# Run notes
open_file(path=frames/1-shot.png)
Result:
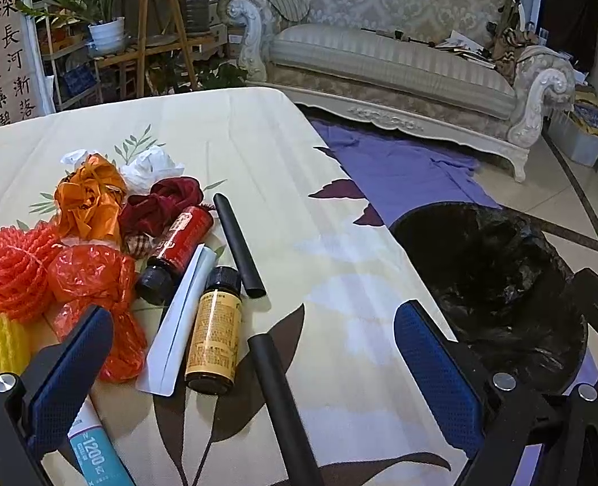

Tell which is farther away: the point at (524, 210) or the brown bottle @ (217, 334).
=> the point at (524, 210)
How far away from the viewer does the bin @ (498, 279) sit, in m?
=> 0.421 m
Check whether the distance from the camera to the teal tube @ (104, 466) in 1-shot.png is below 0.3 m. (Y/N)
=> Y
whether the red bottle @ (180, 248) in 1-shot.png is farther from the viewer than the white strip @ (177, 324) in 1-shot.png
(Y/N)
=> Y
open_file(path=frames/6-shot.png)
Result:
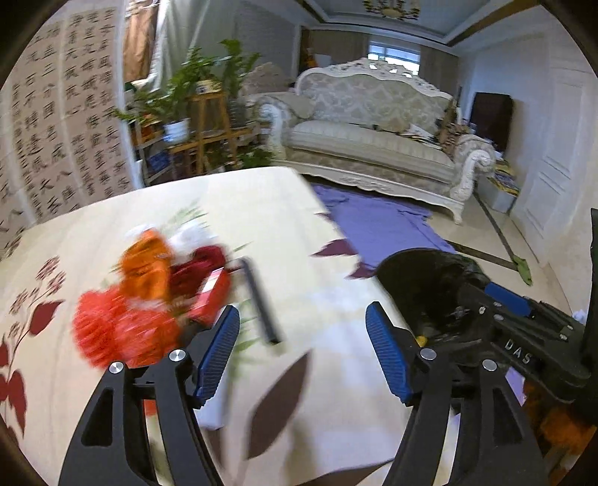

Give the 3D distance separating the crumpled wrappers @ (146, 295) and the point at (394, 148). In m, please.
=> 1.607 m
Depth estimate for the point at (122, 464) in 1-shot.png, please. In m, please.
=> 0.121 m
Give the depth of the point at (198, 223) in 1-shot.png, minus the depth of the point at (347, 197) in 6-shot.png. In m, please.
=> -1.396 m
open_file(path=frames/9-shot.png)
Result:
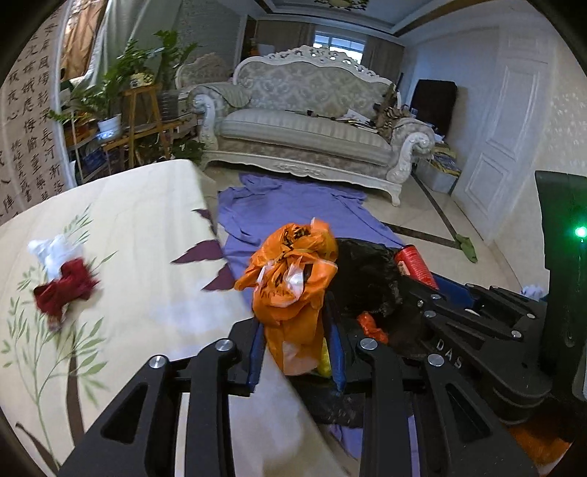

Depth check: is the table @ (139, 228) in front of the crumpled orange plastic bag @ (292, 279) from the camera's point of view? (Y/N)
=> N
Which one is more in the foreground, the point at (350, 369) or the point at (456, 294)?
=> the point at (350, 369)
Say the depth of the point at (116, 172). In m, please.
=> 1.158 m
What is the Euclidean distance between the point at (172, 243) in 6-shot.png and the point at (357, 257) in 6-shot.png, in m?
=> 0.189 m
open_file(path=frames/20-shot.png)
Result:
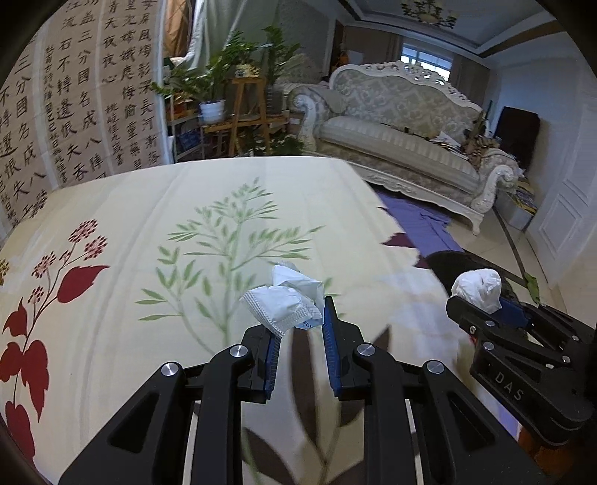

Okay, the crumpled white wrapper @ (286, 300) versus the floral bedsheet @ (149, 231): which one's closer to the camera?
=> the crumpled white wrapper
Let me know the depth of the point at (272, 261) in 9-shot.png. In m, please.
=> 0.106 m
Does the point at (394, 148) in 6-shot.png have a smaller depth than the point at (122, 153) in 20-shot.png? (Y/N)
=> N
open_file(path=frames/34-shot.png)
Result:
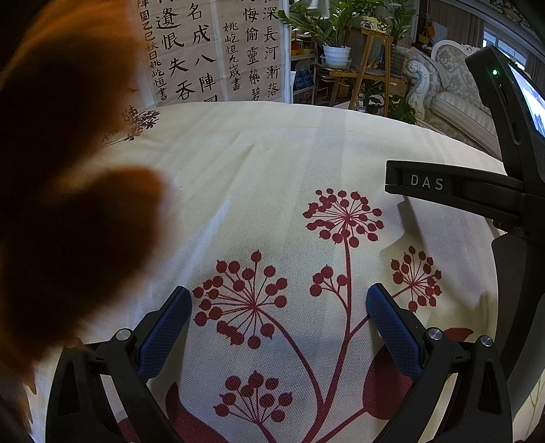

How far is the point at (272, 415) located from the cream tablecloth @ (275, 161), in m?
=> 0.185 m
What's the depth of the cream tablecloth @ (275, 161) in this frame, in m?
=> 0.186 m
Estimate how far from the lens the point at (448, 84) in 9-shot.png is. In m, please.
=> 1.945 m
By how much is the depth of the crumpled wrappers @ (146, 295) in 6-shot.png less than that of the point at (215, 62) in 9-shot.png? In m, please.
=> 2.454 m
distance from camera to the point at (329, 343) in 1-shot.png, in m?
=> 0.188 m
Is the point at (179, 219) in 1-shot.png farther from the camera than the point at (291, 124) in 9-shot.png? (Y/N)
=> N
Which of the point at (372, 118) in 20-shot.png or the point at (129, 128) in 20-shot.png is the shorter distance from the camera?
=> the point at (129, 128) in 20-shot.png
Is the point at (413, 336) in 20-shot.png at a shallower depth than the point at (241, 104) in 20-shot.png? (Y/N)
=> Y
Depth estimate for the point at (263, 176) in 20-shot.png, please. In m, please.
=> 0.352 m
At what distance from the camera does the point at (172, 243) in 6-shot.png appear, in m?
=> 0.201 m
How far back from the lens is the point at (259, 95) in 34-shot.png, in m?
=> 0.861 m
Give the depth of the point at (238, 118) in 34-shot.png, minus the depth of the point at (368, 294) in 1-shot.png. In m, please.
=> 0.034 m
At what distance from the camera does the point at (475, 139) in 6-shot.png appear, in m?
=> 1.153 m
